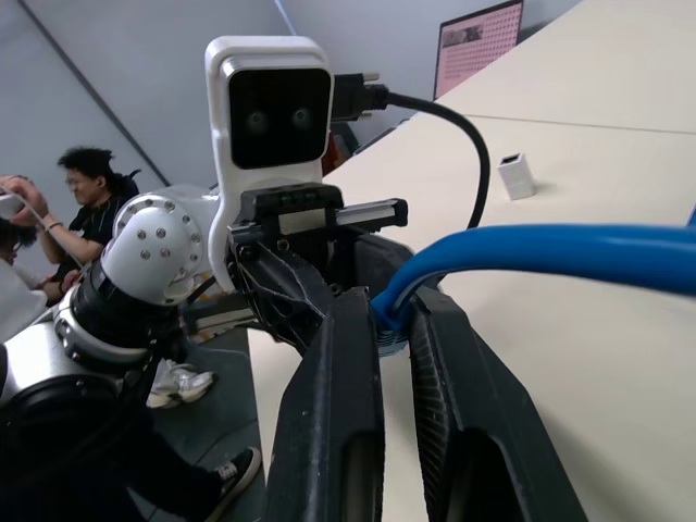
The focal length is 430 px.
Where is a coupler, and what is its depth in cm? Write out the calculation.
Location: (516, 173)
Opposite edges: (503, 182), (529, 172)
Apparent size = √((529 - 503)² + (182 - 172)²) = 28 px
True size ≈ 2.1 cm
Distance = focal length · true size / apparent size = 430 · 2.1 / 28 = 32.2 cm
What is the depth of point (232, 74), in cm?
14.4
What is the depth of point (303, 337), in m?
0.128
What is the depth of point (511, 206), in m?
0.350
